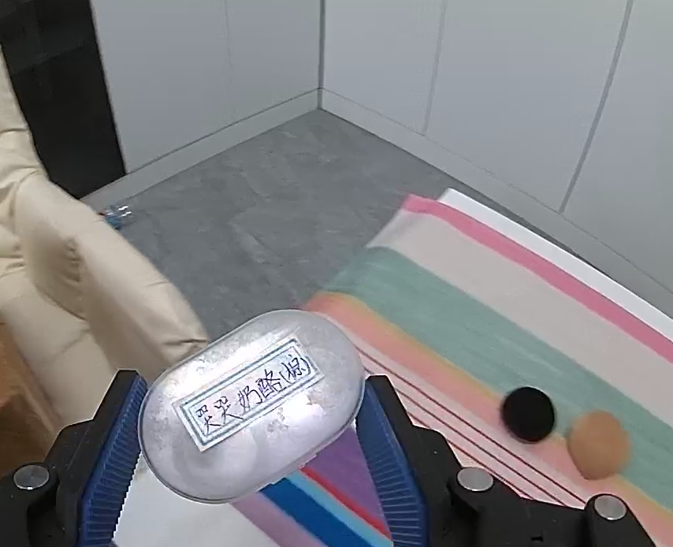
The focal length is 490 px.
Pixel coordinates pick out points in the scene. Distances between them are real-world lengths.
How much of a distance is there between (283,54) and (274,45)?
2.02 inches

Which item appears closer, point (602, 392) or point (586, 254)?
point (602, 392)

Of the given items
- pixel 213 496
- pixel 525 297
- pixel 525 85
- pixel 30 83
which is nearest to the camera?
pixel 213 496

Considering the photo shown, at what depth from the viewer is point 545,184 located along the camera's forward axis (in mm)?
1216

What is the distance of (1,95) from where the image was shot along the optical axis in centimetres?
45.3

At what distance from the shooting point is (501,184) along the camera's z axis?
1.320 m

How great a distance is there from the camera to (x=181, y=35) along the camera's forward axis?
3.552 ft

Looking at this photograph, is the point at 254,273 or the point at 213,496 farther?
the point at 254,273

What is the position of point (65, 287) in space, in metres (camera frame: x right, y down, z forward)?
(-0.278, 0.016, 0.446)

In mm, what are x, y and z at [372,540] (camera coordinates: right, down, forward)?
(34, 197, 323)

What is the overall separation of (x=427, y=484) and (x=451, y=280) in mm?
443

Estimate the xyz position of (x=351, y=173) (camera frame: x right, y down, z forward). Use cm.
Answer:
(4.6, -28.8, 139.4)

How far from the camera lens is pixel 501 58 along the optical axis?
3.635ft

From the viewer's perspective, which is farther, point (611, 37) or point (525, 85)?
point (525, 85)

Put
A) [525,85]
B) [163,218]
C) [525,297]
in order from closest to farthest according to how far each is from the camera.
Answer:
[525,297], [525,85], [163,218]

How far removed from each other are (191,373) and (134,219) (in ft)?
3.983

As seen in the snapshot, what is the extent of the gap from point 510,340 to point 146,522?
1.200 ft

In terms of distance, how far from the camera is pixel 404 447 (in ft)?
0.287

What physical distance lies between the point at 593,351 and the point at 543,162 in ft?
2.827

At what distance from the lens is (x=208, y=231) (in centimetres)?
119.4

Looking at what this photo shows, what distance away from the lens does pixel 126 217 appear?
119.0 centimetres

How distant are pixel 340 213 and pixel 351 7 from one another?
2.134 feet

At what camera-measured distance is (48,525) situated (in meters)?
0.059
